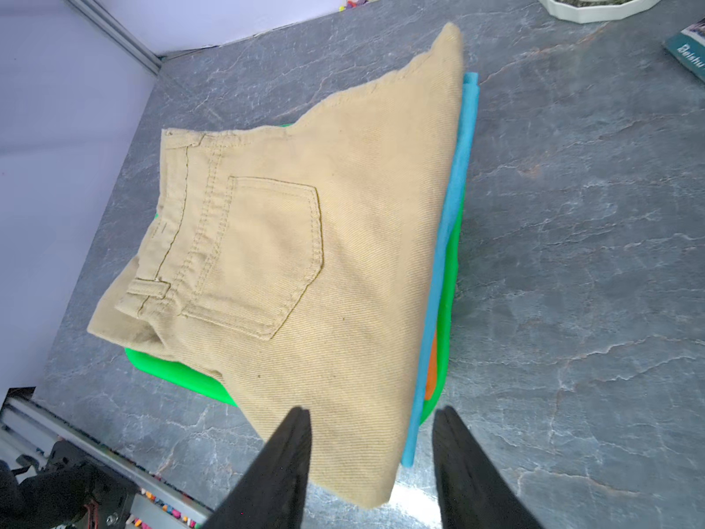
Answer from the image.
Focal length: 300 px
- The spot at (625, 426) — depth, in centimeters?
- The spot at (625, 426) sits about 22.5 cm away.
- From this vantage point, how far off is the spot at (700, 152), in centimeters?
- Around 24.7 cm.
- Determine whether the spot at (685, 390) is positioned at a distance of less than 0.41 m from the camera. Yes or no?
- yes
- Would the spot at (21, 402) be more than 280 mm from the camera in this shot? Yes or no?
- yes
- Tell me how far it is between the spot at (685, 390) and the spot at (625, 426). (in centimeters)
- Looks like 5.1 cm.
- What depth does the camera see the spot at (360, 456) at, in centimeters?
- 16.5 cm from the camera.
